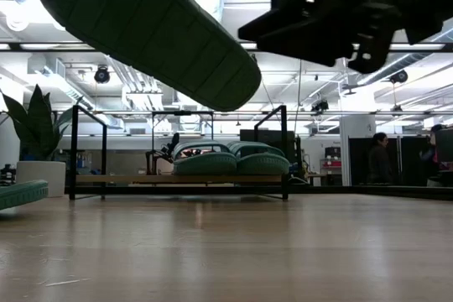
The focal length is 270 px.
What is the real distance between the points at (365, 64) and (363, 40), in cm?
2.1
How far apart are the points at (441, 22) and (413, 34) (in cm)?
2.7
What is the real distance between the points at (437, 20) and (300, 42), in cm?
16.1
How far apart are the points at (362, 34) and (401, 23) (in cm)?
10.8
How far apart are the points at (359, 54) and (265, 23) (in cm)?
10.8
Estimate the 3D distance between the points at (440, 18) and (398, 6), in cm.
13.5
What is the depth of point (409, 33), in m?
0.32
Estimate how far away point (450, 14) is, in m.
0.32
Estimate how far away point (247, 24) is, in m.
0.31
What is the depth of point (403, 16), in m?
0.29
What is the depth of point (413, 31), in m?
0.32
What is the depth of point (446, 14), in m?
0.32
